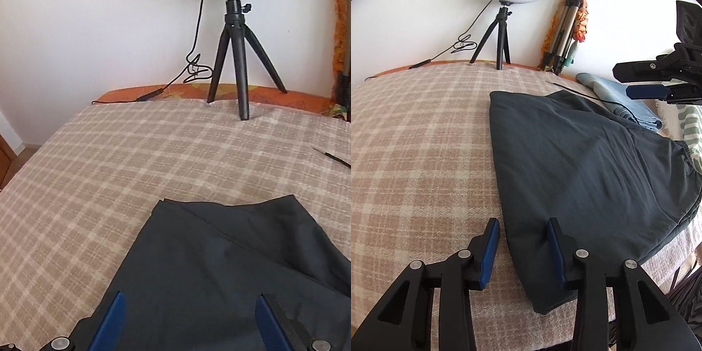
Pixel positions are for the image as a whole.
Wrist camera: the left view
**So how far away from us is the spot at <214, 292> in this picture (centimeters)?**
20.4 cm

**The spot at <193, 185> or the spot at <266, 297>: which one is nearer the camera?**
the spot at <266, 297>

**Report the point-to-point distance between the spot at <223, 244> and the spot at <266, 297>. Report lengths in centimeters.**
14.0 cm

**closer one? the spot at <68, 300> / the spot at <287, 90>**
the spot at <68, 300>

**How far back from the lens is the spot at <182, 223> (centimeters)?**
26.3 cm

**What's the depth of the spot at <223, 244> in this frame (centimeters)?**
23.2 cm

